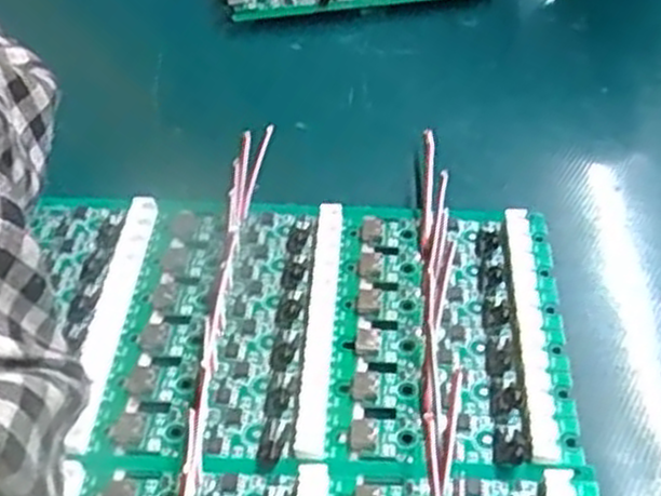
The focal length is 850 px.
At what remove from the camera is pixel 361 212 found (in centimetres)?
29.3

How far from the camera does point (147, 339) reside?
25.9 cm

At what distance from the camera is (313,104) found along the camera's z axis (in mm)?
347

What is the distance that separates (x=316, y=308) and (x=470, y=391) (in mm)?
54

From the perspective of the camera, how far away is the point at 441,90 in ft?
1.130

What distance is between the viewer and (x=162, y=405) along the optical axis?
242mm

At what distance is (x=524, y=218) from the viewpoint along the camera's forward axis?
28.3 cm

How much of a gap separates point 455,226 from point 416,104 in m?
0.074

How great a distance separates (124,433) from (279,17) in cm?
21.7

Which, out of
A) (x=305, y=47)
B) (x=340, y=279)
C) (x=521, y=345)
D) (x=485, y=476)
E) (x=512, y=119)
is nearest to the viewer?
(x=485, y=476)

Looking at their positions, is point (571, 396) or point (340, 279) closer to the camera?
point (571, 396)

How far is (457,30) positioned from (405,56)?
3.8cm

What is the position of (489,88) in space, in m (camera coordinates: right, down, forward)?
(0.067, -0.068, 0.356)

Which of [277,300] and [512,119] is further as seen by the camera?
[512,119]

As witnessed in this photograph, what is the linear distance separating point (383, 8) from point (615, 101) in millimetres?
115

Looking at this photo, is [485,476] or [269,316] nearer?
[485,476]

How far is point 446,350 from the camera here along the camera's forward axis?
250mm

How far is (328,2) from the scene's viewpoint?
0.386m

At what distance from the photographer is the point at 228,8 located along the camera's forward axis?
39.5cm

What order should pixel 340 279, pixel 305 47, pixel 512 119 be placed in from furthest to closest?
pixel 305 47
pixel 512 119
pixel 340 279

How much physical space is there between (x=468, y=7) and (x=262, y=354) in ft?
0.725

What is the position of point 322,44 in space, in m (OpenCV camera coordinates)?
(-0.003, -0.089, 0.378)

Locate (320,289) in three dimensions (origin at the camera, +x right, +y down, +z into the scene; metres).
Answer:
(-0.003, 0.013, 0.268)
